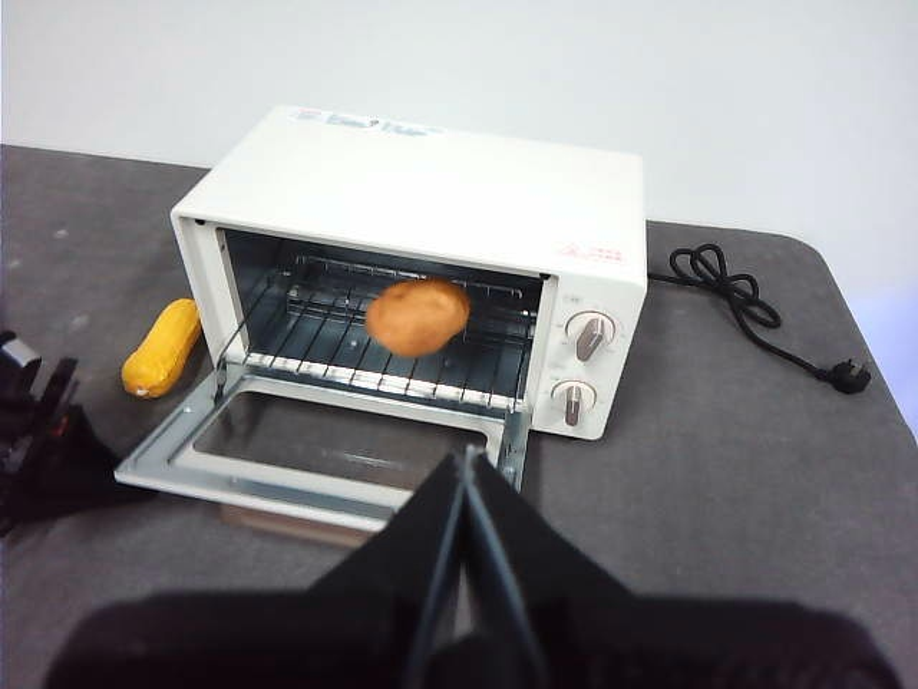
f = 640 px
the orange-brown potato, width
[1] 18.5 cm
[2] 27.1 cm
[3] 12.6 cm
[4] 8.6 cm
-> [4] 8.6 cm
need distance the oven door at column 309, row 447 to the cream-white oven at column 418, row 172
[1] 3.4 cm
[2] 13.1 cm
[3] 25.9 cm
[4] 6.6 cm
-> [3] 25.9 cm
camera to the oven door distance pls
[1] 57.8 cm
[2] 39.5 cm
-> [1] 57.8 cm
